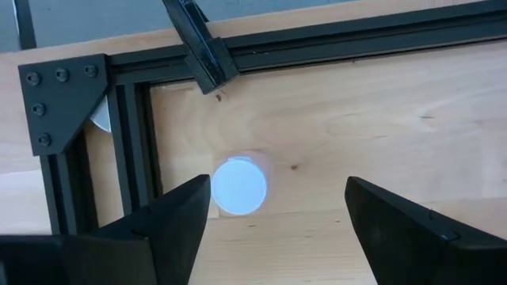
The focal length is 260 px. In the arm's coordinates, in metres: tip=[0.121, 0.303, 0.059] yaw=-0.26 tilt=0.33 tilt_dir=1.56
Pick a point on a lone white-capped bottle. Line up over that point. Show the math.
Lone white-capped bottle: pixel (240, 186)
Spot straight below the gripper: (279, 170)
Gap right in the picture ≈ -0.018 m
Gap up in the picture ≈ 0.000 m
Picture right, in the arm's axes = (cos(yaw), sin(yaw)) = (cos(-0.26), sin(-0.26)) = (0.966, -0.257)
Picture up, in the arm's axes = (-sin(yaw), cos(yaw)) = (0.257, 0.966)
Move = gap right × picture right + gap up × picture up = -0.018 × (0.966, -0.257) + 0.000 × (0.257, 0.966) = (-0.017, 0.005) m
Target = tip + move = (0.121, 0.303) + (-0.017, 0.005) = (0.104, 0.308) m
Length of the move = √((-0.017)² + 0.005²) = 0.018 m
Lined up before moving (within 0.02 m)? 0.018 < 0.02, so yes
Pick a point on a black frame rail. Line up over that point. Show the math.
Black frame rail: pixel (127, 150)
Spot straight below the gripper: (279, 170)
Gap right in the picture ≈ -0.100 m
Gap up in the picture ≈ 0.014 m
Picture right, in the arm's axes = (cos(yaw), sin(yaw)) = (cos(-0.26), sin(-0.26)) = (0.966, -0.257)
Picture up, in the arm's axes = (-sin(yaw), cos(yaw)) = (0.257, 0.966)
Move = gap right × picture right + gap up × picture up = -0.100 × (0.966, -0.257) + 0.014 × (0.257, 0.966) = (-0.093, 0.039) m
Target = tip + move = (0.121, 0.303) + (-0.093, 0.039) = (0.028, 0.342) m
Length of the move = √((-0.093)² + 0.039²) = 0.101 m
Lined up before moving (within 0.02 m)? 0.101 ≥ 0.02, so no
